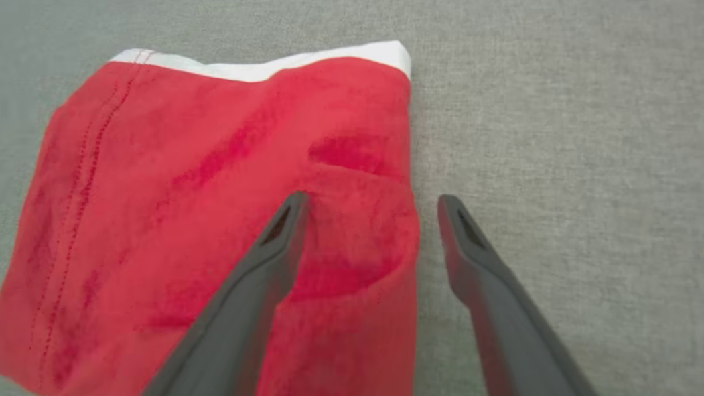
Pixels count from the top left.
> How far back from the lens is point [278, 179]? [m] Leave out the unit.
0.119
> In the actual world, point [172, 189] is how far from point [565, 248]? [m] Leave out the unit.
0.152
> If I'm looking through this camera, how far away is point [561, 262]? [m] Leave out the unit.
0.117
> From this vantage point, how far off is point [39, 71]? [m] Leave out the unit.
0.245
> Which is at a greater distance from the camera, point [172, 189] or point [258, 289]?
point [172, 189]
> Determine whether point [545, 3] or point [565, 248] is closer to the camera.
point [565, 248]
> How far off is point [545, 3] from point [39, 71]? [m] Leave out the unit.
0.341
